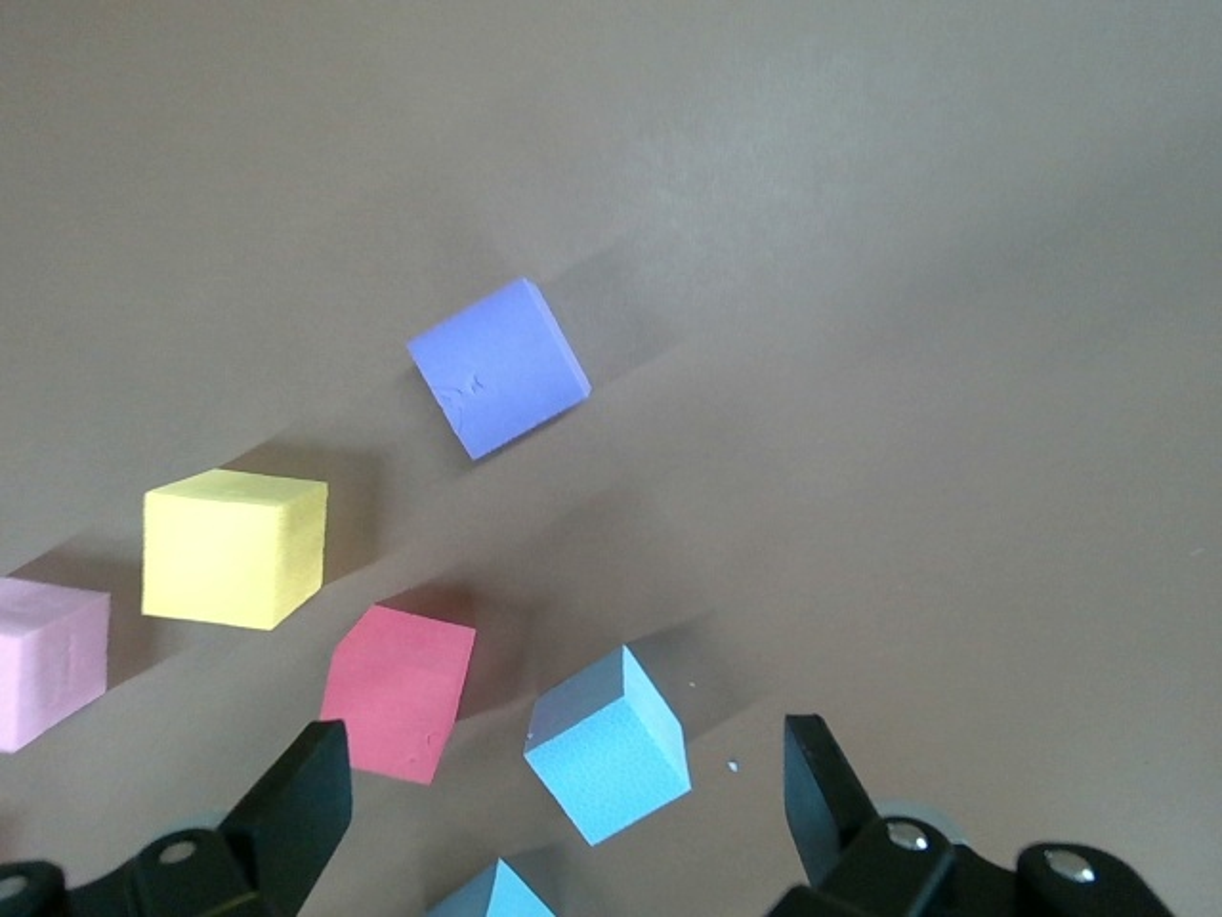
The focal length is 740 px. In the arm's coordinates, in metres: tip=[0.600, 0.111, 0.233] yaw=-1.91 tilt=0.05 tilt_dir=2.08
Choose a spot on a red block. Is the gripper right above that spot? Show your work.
Red block: pixel (396, 677)
Going straight down, the gripper lands at: (606, 505)
Offset right in the image ≈ -0.098 m
Offset up in the image ≈ -0.070 m
Image right, in the arm's axes = (cos(yaw), sin(yaw)) = (cos(-1.91), sin(-1.91)) = (-0.333, -0.943)
Image up, in the arm's axes = (-sin(yaw), cos(yaw)) = (0.943, -0.333)
Move = offset right · image right + offset up · image up = -0.098 · (-0.333, -0.943) + (-0.070) · (0.943, -0.333) = (-0.033, 0.116) m
New position = tip + move = (0.600, 0.111) + (-0.033, 0.116) = (0.567, 0.227) m
Length of the move = √((-0.033)² + 0.116²) = 0.121 m
Lined up (within 0.02 m)? 0.121 ≥ 0.02, so no
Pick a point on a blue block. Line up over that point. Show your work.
Blue block: pixel (499, 363)
Going straight down, the gripper lands at: (606, 505)
Offset right in the image ≈ -0.044 m
Offset up in the image ≈ 0.077 m
Image right, in the arm's axes = (cos(yaw), sin(yaw)) = (cos(-1.91), sin(-1.91)) = (-0.333, -0.943)
Image up, in the arm's axes = (-sin(yaw), cos(yaw)) = (0.943, -0.333)
Move = offset right · image right + offset up · image up = -0.044 · (-0.333, -0.943) + 0.077 · (0.943, -0.333) = (0.087, 0.016) m
New position = tip + move = (0.600, 0.111) + (0.087, 0.016) = (0.687, 0.127) m
Length of the move = √(0.087² + 0.016²) = 0.088 m
Lined up before moving (within 0.02 m)? 0.088 ≥ 0.02, so no
